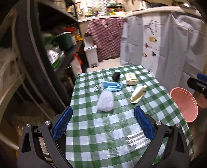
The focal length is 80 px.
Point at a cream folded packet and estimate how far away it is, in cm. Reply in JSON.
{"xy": [137, 95], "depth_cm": 30.1}
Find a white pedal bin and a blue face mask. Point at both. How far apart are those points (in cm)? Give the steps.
White pedal bin: at (90, 56), depth ≈ 115.7 cm
Blue face mask: at (112, 86), depth ≈ 36.8 cm
Gap across the image ≈ 48.8 cm
Depth gap = 115.7 - 36.8 = 78.9 cm
Total distance = √(gap across the image² + depth gap²) = √(48.8² + 78.9²) = 92.8 cm
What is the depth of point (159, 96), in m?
0.292
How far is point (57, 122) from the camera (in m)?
0.069
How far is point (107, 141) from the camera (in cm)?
19.9
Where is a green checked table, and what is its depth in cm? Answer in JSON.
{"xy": [116, 129], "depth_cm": 22.8}
